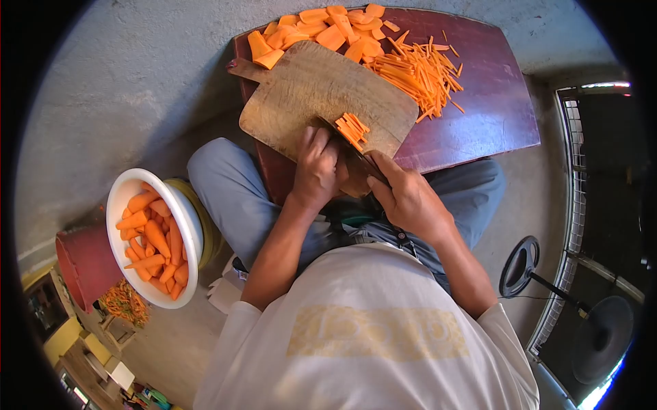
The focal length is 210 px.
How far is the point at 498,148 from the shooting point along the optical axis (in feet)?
1.379

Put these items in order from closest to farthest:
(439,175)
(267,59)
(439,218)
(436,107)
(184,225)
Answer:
(439,218) → (267,59) → (184,225) → (436,107) → (439,175)

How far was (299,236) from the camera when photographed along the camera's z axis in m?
0.359

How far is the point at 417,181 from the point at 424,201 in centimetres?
2.9

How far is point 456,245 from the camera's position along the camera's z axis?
268 mm

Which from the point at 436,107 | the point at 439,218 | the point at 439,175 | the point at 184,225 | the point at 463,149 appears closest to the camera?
the point at 439,218

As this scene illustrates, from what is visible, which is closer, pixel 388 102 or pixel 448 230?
pixel 448 230

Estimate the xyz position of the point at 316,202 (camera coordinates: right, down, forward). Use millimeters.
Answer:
(-32, -20, 344)

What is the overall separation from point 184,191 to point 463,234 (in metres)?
0.698

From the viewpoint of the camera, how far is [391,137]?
14.46 inches

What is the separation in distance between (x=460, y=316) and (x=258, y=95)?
1.617 ft

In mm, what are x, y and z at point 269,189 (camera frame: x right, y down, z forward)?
(-134, -51, 403)

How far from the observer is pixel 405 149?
404mm

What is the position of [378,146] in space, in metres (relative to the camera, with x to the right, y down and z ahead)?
(0.079, -0.127, 0.369)

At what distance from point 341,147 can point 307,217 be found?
0.132 m

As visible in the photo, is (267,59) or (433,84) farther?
(433,84)

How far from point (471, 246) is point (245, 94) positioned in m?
0.615

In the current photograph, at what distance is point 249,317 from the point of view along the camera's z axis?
0.260m

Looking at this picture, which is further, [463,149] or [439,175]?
[439,175]

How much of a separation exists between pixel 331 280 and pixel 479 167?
1.386 ft

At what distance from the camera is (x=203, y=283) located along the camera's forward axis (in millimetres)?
907

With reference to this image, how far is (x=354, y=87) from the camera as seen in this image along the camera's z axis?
0.342 m

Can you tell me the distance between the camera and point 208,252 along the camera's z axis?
1.675 feet
